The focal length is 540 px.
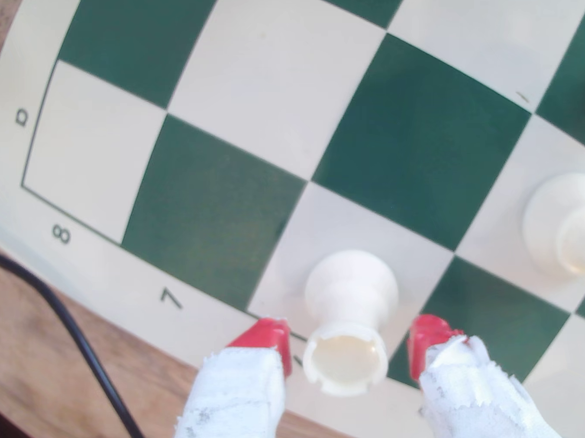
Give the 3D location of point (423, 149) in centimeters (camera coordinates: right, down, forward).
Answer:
(2.8, -1.5, 11.1)

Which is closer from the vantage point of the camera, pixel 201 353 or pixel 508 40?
pixel 508 40

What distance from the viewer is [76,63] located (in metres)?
0.12

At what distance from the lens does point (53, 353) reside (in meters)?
0.14

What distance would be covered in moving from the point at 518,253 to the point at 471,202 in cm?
1.7

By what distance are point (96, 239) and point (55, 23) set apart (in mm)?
59

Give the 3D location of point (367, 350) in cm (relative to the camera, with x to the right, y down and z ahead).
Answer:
(1.3, 2.3, 9.1)

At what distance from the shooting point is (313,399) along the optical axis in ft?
0.44

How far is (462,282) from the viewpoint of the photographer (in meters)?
0.12

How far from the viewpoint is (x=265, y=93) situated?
4.43 inches

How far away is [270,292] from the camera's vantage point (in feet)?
0.41

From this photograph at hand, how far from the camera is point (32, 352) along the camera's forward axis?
0.483 ft

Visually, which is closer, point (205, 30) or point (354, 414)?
point (205, 30)

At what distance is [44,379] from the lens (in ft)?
0.49

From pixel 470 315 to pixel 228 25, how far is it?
87 mm

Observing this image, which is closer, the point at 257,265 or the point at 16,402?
the point at 257,265

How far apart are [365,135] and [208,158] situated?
0.04 m

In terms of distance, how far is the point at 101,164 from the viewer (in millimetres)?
123

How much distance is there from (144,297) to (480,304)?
8.4 cm

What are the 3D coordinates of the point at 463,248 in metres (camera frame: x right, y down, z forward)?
(0.038, 0.007, 0.116)

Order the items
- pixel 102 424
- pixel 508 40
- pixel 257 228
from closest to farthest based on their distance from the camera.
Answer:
pixel 508 40, pixel 257 228, pixel 102 424

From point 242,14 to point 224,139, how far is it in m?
0.03

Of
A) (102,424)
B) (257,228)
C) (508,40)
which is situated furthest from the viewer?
(102,424)
